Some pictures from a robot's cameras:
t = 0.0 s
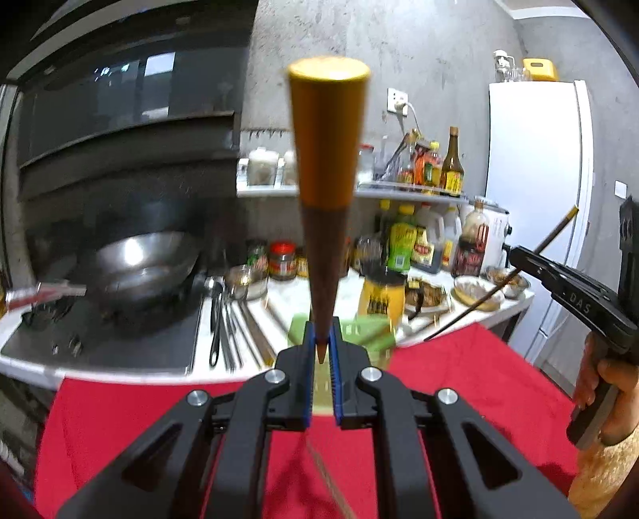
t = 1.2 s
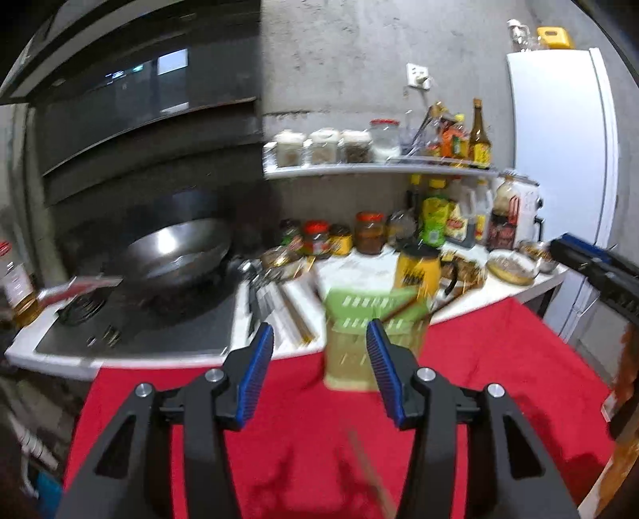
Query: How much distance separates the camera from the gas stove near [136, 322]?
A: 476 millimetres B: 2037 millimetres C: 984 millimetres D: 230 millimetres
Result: A: 476 millimetres
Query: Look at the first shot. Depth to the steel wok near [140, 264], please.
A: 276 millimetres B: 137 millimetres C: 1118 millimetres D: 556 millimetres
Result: D: 556 millimetres
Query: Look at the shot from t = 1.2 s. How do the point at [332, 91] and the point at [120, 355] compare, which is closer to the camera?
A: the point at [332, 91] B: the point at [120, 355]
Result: B: the point at [120, 355]
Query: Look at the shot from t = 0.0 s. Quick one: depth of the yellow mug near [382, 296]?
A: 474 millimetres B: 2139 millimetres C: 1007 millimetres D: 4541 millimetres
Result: A: 474 millimetres
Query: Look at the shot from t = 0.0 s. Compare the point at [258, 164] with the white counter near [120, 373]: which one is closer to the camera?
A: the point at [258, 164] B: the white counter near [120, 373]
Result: B: the white counter near [120, 373]
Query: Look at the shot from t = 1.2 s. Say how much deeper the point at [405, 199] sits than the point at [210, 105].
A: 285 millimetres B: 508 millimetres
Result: A: 285 millimetres
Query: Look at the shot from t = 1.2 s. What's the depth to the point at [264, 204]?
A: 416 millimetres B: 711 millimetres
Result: B: 711 millimetres
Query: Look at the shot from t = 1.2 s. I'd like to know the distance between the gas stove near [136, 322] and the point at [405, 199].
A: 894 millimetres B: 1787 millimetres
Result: A: 894 millimetres
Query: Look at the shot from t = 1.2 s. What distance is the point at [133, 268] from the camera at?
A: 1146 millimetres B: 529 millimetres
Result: B: 529 millimetres
